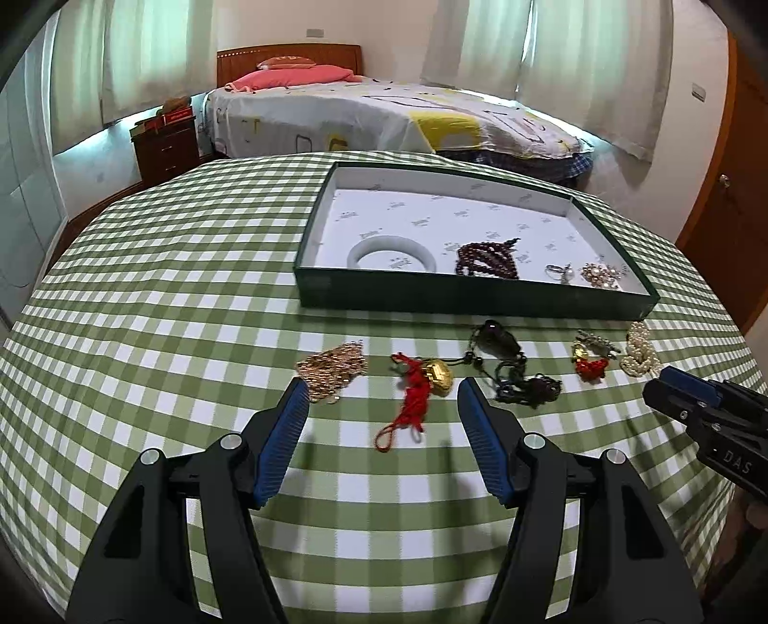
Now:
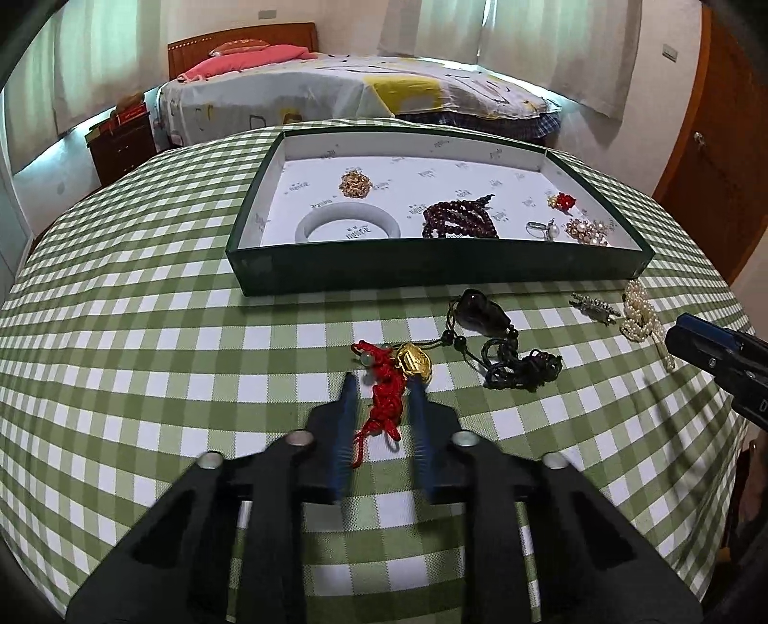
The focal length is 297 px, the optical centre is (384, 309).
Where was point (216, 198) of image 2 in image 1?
[272, 216]
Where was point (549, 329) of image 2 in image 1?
[555, 358]
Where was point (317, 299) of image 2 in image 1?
[362, 316]
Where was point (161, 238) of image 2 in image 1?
[219, 245]
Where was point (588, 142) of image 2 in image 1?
[618, 183]
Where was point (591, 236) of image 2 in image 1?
[603, 280]
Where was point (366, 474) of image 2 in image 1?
[393, 458]
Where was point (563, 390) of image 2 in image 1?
[561, 410]
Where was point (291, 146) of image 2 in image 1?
[342, 176]
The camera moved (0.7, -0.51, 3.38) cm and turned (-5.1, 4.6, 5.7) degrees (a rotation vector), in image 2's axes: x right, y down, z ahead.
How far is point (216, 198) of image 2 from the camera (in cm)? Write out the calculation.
Match in image 1: (272, 216)
Lens distortion: too large to triangulate
Estimated depth ≈ 23.1 cm
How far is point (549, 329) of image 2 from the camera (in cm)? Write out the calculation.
Match in image 1: (555, 358)
Lens distortion: too large to triangulate
Estimated depth ≈ 16.0 cm
